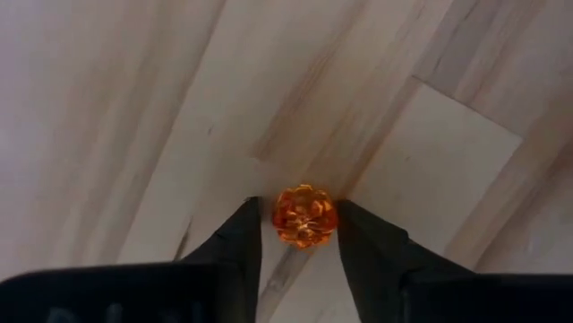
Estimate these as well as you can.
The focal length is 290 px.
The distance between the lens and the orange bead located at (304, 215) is 9.3 centimetres.
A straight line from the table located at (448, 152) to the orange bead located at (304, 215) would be 5.1 centimetres long.
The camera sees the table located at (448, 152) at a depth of 9.4 centimetres.
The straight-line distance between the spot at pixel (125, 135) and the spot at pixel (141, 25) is 3.5 centimetres.
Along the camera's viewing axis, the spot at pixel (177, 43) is 9.0 centimetres out.
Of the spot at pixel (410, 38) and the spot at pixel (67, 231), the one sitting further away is the spot at pixel (67, 231).
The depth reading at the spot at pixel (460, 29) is 8.6 centimetres.
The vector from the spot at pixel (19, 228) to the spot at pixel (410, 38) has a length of 15.3 centimetres.
